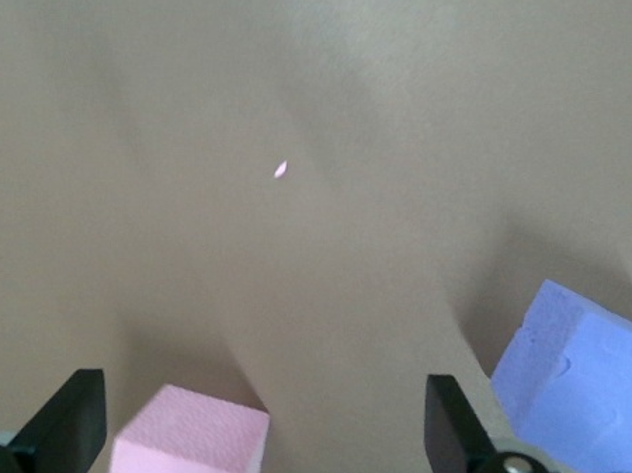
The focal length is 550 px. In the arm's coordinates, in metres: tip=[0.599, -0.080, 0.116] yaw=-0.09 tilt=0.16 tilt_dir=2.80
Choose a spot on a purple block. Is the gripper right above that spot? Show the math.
Purple block: pixel (611, 400)
Going straight down, the gripper lands at: (316, 304)
Error right in the image ≈ 0.121 m
Error up in the image ≈ -0.021 m
Image right, in the arm's axes = (cos(yaw), sin(yaw)) = (cos(-0.09), sin(-0.09)) = (0.996, -0.090)
Image up, in the arm's axes = (-sin(yaw), cos(yaw)) = (0.090, 0.996)
Move = error right × image right + error up × image up = 0.121 × (0.996, -0.090) + (-0.021) × (0.090, 0.996) = (0.119, -0.032) m
Target = tip + move = (0.599, -0.080) + (0.119, -0.032) = (0.718, -0.112) m
Length of the move = √(0.119² + (-0.032)²) = 0.123 m
Lined up (within 0.02 m)? 0.123 ≥ 0.02, so no
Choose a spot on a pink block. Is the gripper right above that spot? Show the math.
Pink block: pixel (184, 458)
Going straight down, the gripper lands at: (316, 304)
Error right in the image ≈ -0.052 m
Error up in the image ≈ -0.056 m
Image right, in the arm's axes = (cos(yaw), sin(yaw)) = (cos(-0.09), sin(-0.09)) = (0.996, -0.090)
Image up, in the arm's axes = (-sin(yaw), cos(yaw)) = (0.090, 0.996)
Move = error right × image right + error up × image up = -0.052 × (0.996, -0.090) + (-0.056) × (0.090, 0.996) = (-0.057, -0.051) m
Target = tip + move = (0.599, -0.080) + (-0.057, -0.051) = (0.542, -0.131) m
Length of the move = √((-0.057)² + (-0.051)²) = 0.076 m
Lined up (within 0.02 m)? 0.076 ≥ 0.02, so no
